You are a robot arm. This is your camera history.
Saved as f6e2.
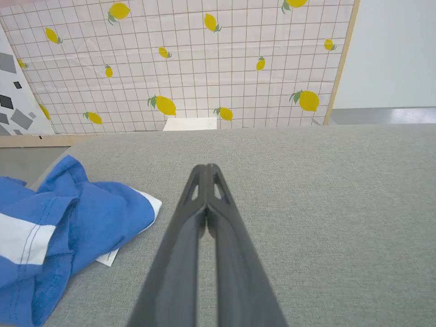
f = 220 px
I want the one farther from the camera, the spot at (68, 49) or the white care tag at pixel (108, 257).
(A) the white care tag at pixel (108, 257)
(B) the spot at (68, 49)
B
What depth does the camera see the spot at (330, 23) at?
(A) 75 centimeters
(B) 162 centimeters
A
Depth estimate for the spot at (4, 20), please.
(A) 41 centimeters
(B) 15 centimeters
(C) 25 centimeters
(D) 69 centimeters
D
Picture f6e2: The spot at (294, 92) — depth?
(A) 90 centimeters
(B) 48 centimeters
A
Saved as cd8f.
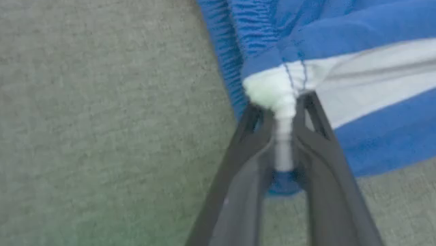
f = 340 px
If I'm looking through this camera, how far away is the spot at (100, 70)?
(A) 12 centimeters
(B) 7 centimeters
A
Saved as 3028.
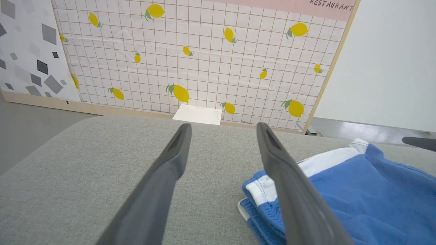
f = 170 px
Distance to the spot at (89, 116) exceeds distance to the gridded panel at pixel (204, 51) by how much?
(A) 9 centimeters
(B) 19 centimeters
B
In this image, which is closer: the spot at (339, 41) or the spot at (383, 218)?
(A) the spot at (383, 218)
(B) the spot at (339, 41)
A
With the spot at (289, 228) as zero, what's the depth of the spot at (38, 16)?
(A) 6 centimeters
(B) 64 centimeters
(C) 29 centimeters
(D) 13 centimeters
B
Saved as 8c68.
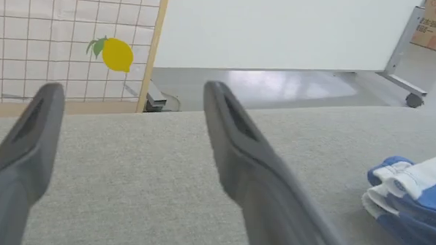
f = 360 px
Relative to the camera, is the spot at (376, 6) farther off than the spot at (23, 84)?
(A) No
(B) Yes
B
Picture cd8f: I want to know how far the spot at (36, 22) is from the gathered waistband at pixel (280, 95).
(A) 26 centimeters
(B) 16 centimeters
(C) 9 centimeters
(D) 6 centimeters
C
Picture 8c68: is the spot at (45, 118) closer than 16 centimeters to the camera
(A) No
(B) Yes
B
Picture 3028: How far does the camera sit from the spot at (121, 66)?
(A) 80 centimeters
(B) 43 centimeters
A
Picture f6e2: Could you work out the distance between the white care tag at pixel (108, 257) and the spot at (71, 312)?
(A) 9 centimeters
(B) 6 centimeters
B
